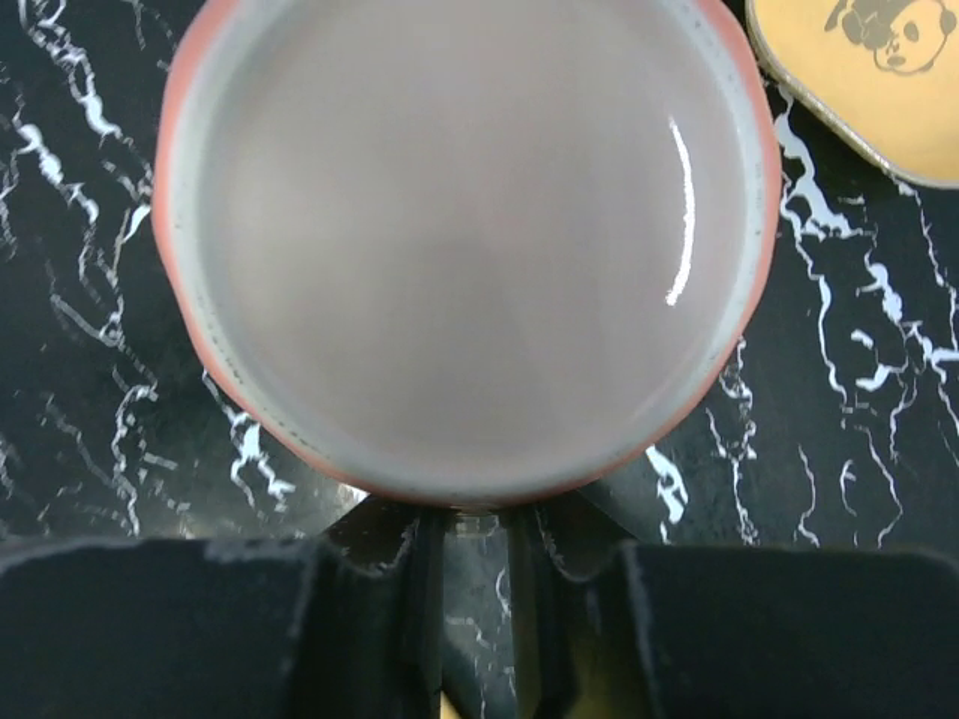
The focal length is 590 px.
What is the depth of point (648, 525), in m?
0.29
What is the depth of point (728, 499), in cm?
28.7
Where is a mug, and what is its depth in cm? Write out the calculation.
Pixel: (465, 231)
Edges: (161, 253), (770, 253)
Size in the image = 770 − 161 = 609 px
Physical size ≈ 7.6 cm
Distance = focal length × physical size ÷ size in the image = 590 × 7.6 ÷ 609 = 7.4 cm
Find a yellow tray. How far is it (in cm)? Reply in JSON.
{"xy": [871, 63], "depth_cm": 25.0}
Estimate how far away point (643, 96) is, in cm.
6.3
